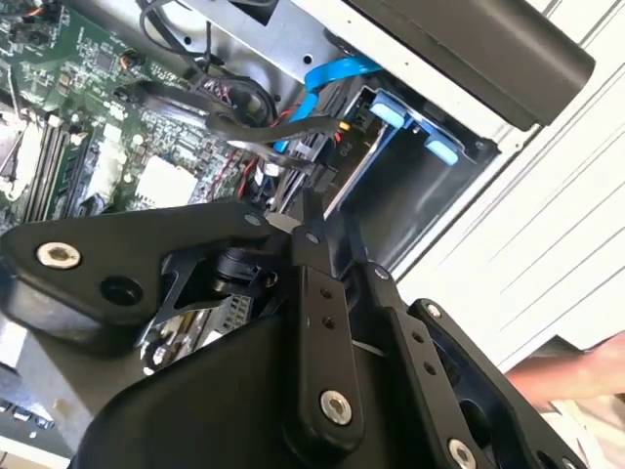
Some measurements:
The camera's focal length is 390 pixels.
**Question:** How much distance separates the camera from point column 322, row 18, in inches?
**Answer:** roughly 5.9 in

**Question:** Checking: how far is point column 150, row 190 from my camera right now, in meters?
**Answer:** roughly 0.355 m

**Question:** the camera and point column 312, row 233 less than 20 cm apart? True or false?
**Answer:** true

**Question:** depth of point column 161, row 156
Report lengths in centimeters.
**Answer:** roughly 34.2 cm

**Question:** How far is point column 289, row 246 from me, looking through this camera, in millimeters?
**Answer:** roughly 113 mm

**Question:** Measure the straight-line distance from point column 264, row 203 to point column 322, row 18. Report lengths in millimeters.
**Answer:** roughly 170 mm

